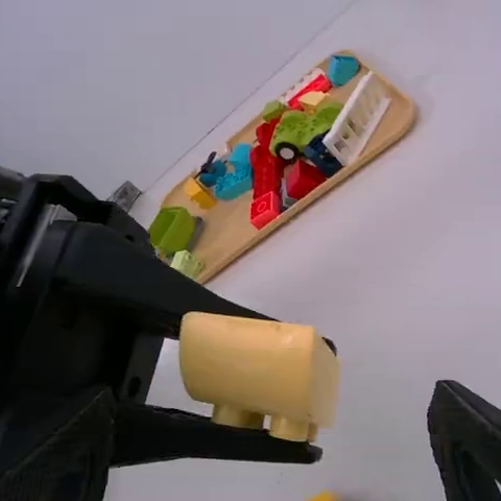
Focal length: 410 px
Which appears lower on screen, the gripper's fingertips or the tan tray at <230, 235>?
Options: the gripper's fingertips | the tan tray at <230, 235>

the gripper's fingertips

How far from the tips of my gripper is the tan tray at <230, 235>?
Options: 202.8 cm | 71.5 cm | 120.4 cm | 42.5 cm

42.5 cm

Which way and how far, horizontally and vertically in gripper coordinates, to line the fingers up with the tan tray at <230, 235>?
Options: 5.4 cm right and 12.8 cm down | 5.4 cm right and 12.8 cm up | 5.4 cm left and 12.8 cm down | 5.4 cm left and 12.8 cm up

5.4 cm left and 12.8 cm down

